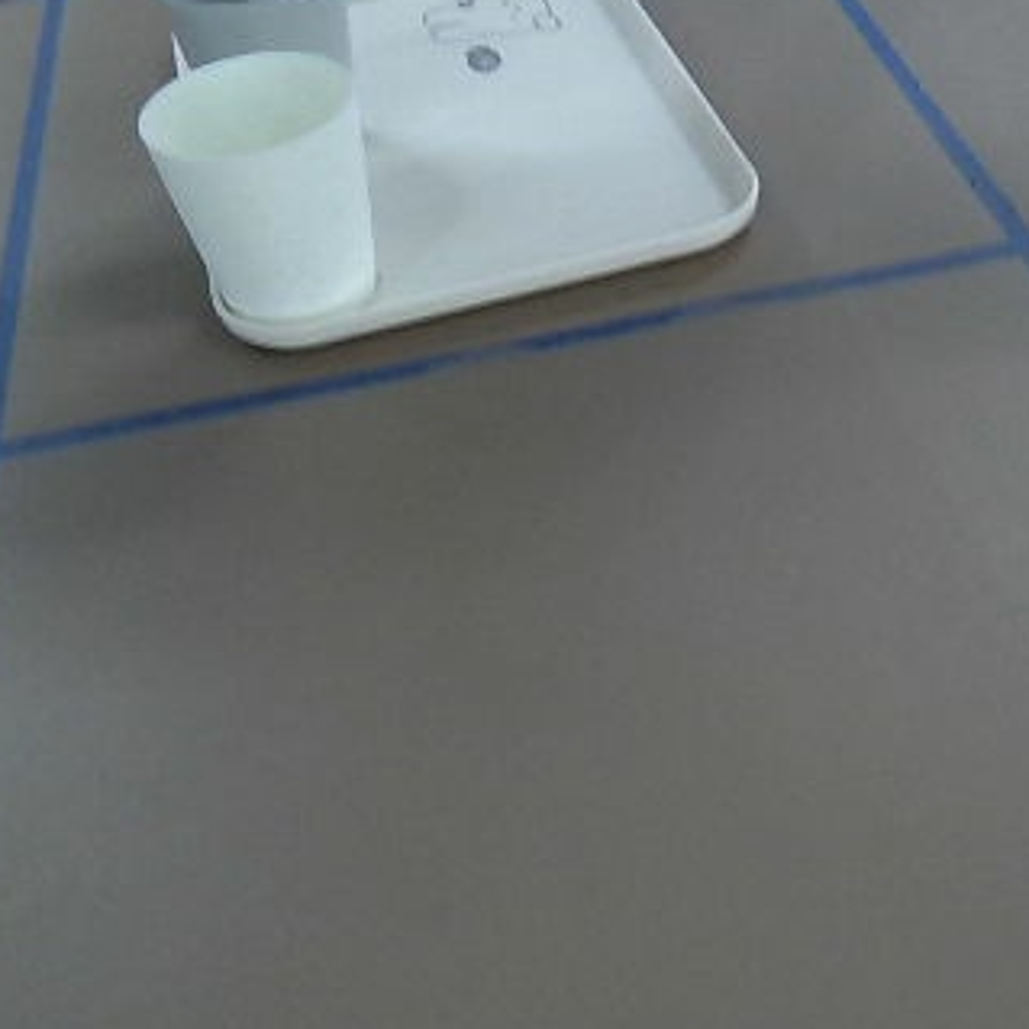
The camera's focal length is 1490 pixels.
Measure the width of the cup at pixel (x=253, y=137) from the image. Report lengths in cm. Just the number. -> 7
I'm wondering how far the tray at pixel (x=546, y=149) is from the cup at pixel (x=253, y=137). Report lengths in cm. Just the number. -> 14
